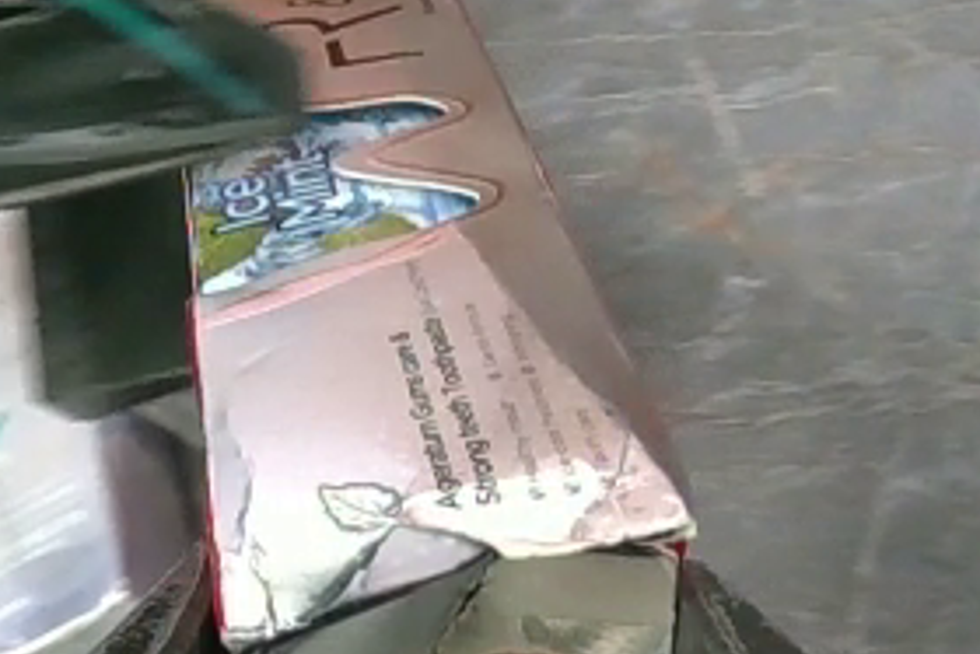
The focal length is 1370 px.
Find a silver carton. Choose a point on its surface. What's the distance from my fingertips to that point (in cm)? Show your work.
Where the fingertips would meet: pixel (455, 596), depth ~ 14.9 cm
Silver carton: pixel (446, 487), depth ~ 12.9 cm
Ahead = object depth - fingertip depth = 12.9 - 14.9 = -2.0 cm
Right of the fingertips ~ -0.1 cm
Down from the fingertips ~ -1.3 cm
Distance = sqrt(ahead**2 + right**2 + down**2) = sqrt((-2.0)**2 + (-0.1)**2 + (-1.3)**2) = 2.4 cm
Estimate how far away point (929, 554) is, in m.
0.28
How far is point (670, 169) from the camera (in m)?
0.34
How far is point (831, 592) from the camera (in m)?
0.29
